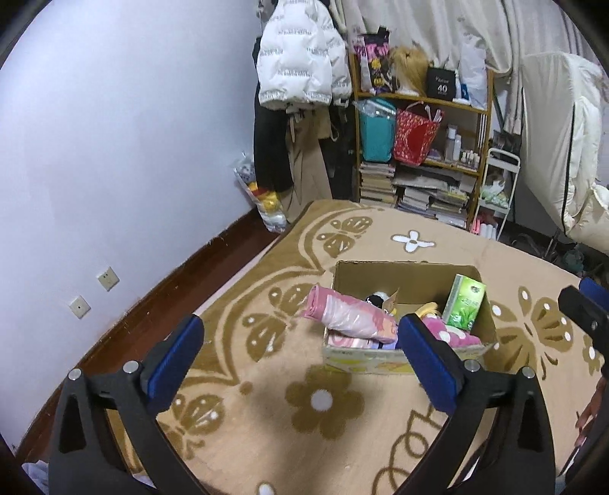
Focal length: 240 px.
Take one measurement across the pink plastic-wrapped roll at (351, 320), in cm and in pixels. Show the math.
Actual size ≈ 4.9 cm
Edges: (346, 335), (359, 299)
Size in pixels = √((359 − 346)² + (335 − 299)²) = 38 px
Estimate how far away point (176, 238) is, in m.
1.075
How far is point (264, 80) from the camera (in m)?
0.726
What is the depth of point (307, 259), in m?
0.561
